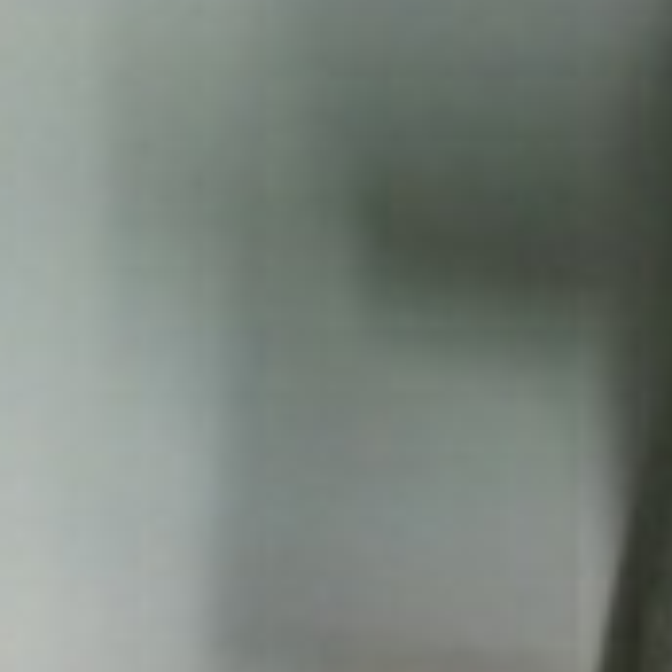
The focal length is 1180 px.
Query: How far into the scene is point (543, 464), counting from the camera (metres)?
Result: 0.226
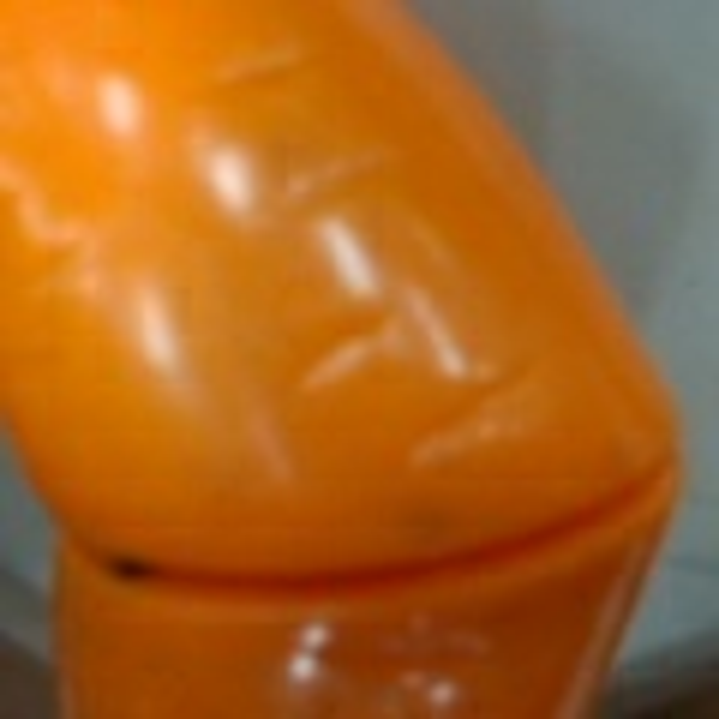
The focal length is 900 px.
Query: How far into the scene is point (470, 644), counting from the camera (metres)?
Result: 0.041
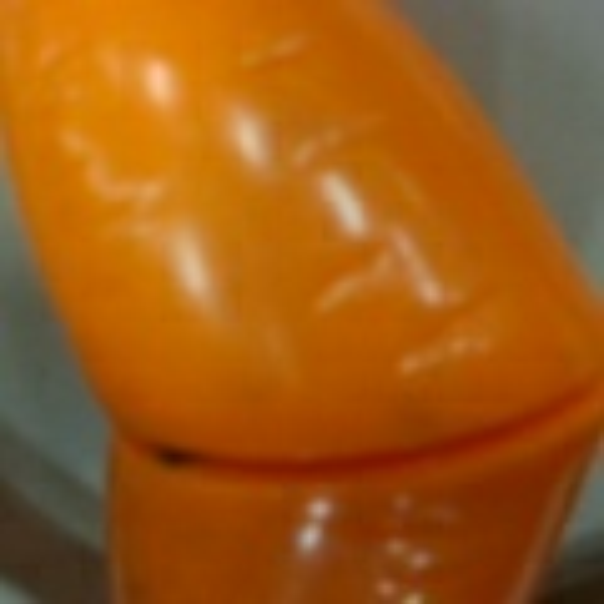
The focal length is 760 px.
Query: How far into the scene is point (586, 334), counting from the camera (metres)?
Result: 0.046
